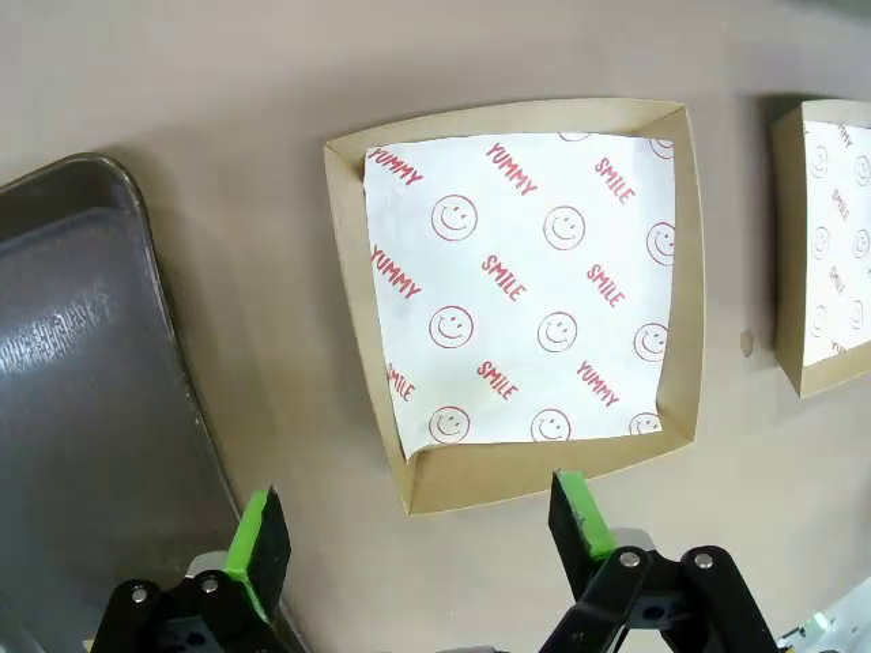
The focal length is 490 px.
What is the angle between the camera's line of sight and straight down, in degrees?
18
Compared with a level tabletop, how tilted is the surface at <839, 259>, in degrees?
3
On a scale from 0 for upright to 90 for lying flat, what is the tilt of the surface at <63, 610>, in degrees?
89
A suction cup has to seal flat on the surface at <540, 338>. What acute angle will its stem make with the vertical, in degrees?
3
